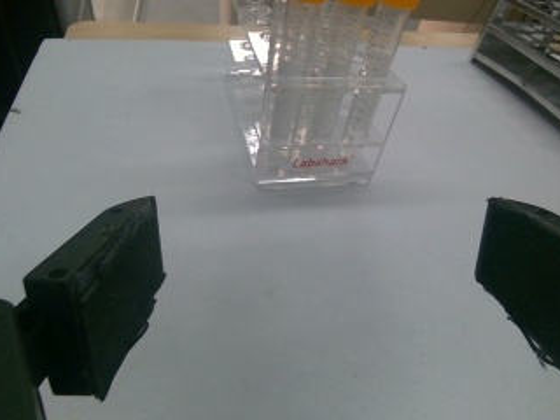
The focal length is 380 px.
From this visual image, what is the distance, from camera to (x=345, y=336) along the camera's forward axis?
178mm

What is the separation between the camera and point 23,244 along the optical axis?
192mm

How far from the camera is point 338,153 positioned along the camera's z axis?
0.236 metres

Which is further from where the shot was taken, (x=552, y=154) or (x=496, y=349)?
(x=552, y=154)

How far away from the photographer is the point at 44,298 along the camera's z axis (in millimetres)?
62

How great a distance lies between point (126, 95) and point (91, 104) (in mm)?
27

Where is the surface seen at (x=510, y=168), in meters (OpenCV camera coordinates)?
(0.178, -0.032, 0.293)

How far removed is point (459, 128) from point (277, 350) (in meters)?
0.257

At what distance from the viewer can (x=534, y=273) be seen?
3.20 inches

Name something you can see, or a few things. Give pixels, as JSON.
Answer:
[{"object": "clear plastic tube rack", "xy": [317, 132]}]

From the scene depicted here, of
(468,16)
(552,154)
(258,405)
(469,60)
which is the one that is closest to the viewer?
(258,405)

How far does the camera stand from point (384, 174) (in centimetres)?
26.9

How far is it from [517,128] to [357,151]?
194 millimetres

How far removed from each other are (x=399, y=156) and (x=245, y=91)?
137 millimetres

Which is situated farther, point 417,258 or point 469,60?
point 469,60

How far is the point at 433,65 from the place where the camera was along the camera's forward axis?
16.23 inches

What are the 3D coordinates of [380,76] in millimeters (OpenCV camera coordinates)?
(56, -74, 211)

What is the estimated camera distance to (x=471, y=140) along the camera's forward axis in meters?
0.314
